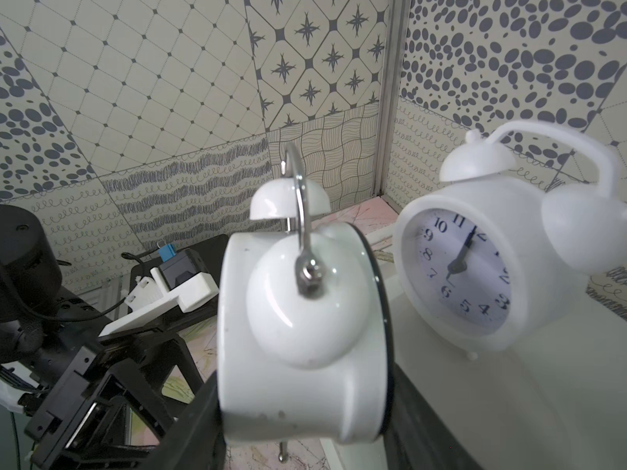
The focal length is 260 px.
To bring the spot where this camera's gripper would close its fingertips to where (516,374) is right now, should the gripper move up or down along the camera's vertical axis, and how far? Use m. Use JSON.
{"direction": "down", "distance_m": 0.026}

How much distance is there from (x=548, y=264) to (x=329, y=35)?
1.909 feet

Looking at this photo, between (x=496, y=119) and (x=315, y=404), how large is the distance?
0.558 m

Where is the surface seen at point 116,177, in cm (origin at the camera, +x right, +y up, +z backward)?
(-40.1, 10.9, -51.4)

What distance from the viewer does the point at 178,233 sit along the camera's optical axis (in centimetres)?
65.0

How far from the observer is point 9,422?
1.067 ft

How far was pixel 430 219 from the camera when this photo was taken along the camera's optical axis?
16.4cm

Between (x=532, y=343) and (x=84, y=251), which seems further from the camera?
(x=84, y=251)

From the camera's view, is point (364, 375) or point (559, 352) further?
point (559, 352)

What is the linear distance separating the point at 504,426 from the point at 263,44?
59.0cm

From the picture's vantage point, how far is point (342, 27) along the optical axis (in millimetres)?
540

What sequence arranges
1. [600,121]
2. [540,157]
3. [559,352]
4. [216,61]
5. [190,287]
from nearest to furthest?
[559,352], [190,287], [600,121], [540,157], [216,61]

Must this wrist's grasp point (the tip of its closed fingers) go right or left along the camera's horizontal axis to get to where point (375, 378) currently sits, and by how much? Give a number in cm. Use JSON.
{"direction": "right", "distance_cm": 2.2}

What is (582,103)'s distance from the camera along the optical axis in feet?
1.202

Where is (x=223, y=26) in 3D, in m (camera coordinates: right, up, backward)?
(-0.159, 0.342, -0.450)

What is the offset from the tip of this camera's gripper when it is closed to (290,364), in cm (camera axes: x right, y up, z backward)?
(-0.3, 1.6, 2.2)

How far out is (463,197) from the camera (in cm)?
13.3

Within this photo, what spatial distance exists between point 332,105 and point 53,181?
0.592m

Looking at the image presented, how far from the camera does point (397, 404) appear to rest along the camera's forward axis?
78mm

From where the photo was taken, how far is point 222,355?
7.5 cm

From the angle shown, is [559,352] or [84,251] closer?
[559,352]

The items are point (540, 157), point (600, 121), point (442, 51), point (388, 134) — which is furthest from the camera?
point (388, 134)

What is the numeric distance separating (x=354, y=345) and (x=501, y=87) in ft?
1.774

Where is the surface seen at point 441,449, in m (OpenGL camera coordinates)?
(0.029, -0.045, -0.062)

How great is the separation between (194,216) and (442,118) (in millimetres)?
603

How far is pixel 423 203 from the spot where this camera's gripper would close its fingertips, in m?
0.108

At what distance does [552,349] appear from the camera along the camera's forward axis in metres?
0.167
